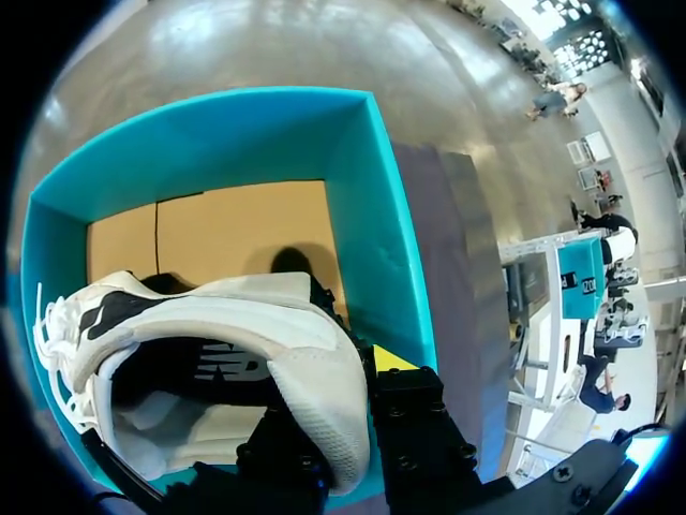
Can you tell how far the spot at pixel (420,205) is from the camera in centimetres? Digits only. 30.7
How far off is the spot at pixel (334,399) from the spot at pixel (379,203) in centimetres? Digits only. 11.9
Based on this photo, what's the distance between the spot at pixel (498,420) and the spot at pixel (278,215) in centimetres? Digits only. 59.6
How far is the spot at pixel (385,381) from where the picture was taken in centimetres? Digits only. 7.9
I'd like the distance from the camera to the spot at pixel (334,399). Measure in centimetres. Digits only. 6.5
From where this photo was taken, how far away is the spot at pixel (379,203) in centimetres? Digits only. 14.6
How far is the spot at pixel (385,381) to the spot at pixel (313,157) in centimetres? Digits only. 20.0
